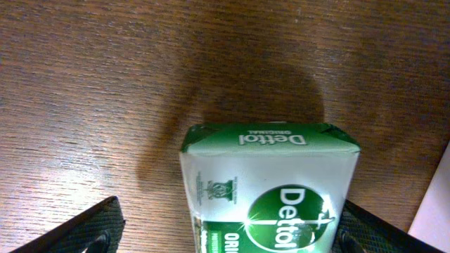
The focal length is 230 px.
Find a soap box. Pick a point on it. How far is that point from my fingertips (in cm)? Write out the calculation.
Where the fingertips would meet: at (223, 207), depth ≈ 9.5 cm
Soap box: at (271, 190), depth ≈ 7.0 cm
Ahead = object depth − fingertip depth = 7.0 − 9.5 = -2.5 cm
Right of the fingertips ≈ 1.5 cm
Down from the fingertips ≈ -1.4 cm
Straight-line distance = √(ahead² + right² + down²) = √((-2.5)² + 1.5² + (-1.4)²) = 3.2 cm
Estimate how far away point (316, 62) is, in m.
0.083
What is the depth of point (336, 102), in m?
0.089
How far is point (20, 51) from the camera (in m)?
0.083
